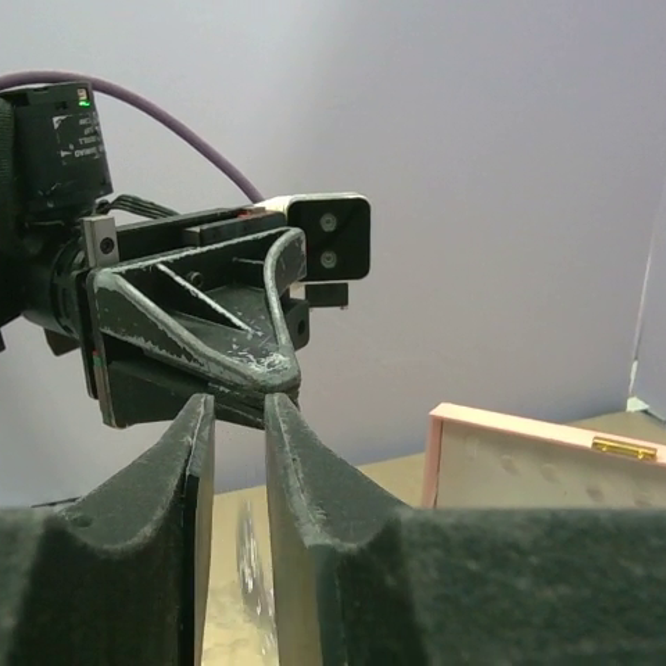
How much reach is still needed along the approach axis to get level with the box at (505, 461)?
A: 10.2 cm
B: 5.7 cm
A

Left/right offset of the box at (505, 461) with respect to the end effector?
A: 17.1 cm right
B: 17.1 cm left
A

